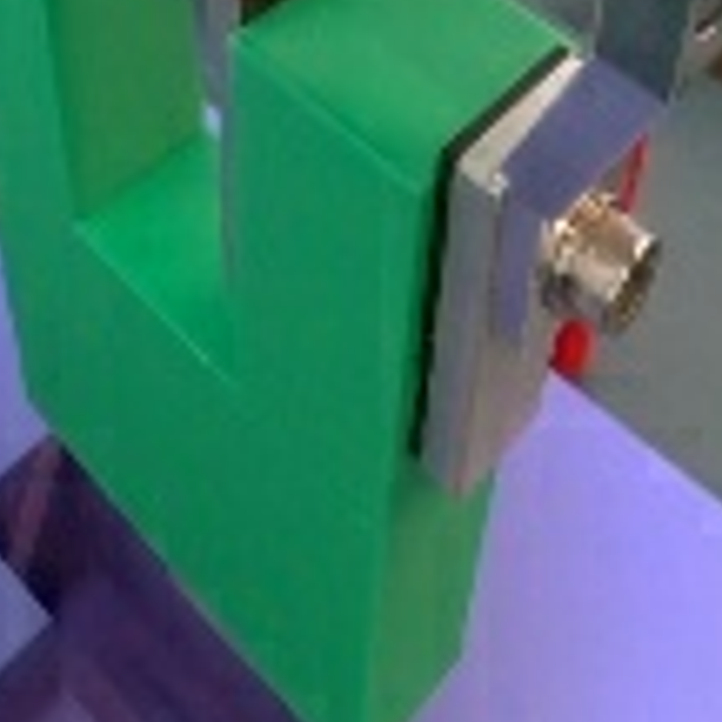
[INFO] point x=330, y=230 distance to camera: 13.2 cm.
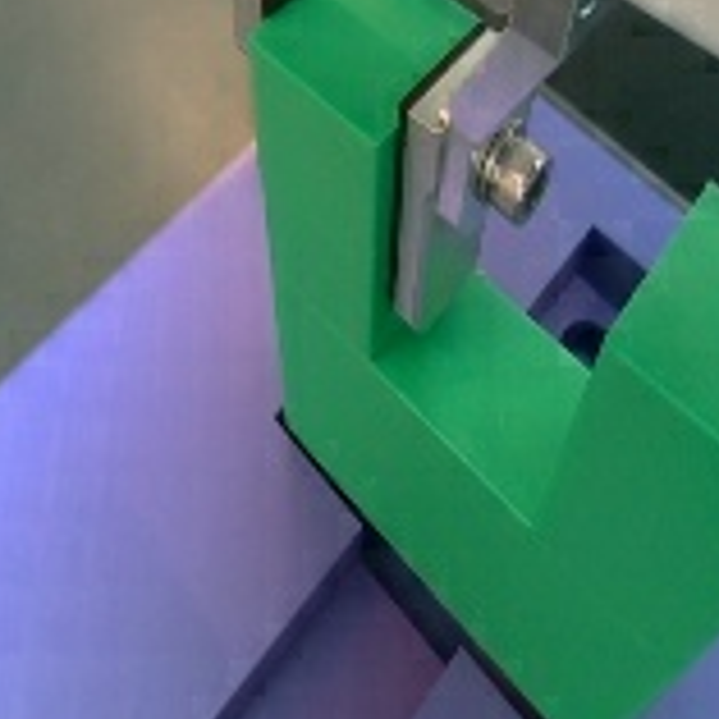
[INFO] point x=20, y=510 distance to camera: 18.8 cm.
